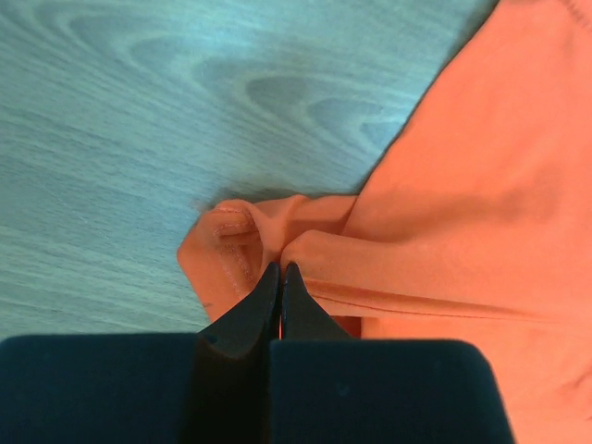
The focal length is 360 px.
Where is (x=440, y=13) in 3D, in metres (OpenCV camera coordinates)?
(0.056, -0.084, 0.140)

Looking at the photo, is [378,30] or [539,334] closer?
[378,30]

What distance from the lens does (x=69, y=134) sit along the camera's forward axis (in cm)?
14.4

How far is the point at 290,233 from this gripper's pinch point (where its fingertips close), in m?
0.02

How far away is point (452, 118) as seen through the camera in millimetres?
155

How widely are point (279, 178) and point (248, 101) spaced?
1.36 inches

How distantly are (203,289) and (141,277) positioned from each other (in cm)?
3.0

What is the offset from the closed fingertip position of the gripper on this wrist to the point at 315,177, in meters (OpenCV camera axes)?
(0.013, -0.038, 0.010)

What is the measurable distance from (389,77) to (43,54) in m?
0.13

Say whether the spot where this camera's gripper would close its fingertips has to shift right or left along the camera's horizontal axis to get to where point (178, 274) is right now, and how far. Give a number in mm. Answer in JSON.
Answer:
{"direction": "left", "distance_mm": 51}

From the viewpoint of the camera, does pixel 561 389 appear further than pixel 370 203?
Yes

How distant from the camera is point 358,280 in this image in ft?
0.55

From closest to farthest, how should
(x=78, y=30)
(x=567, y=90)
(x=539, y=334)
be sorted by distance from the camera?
(x=78, y=30) → (x=567, y=90) → (x=539, y=334)

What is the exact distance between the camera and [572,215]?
0.570 ft

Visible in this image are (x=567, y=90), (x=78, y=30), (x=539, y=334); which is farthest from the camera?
(x=539, y=334)

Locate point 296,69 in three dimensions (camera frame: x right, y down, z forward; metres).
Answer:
(-0.001, -0.062, 0.143)

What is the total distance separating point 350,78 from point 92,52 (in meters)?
0.10

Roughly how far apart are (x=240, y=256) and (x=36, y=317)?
4.06 inches

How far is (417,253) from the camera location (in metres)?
0.17

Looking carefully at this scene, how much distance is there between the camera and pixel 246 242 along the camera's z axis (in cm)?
16.3

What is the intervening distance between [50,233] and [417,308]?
172mm

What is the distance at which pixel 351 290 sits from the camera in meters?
0.17

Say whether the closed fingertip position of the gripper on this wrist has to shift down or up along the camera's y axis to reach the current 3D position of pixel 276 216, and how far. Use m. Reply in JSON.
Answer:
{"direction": "up", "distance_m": 0.021}

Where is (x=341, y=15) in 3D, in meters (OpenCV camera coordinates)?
(0.017, -0.081, 0.137)

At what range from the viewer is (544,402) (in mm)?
214

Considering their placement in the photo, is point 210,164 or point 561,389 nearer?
point 210,164

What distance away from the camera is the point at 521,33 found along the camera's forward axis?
0.478 feet
